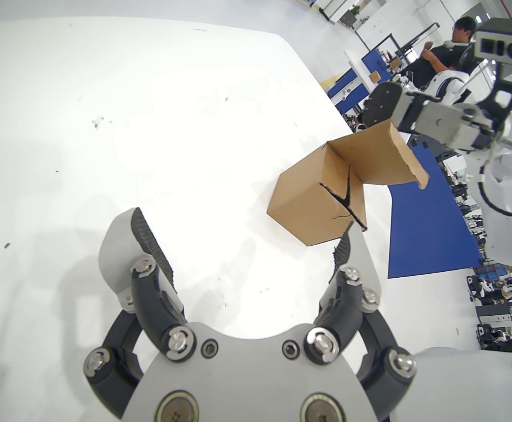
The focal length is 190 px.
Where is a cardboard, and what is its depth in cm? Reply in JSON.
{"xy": [319, 195], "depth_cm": 19.4}
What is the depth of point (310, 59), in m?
2.88
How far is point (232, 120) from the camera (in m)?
0.26
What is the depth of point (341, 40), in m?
4.85
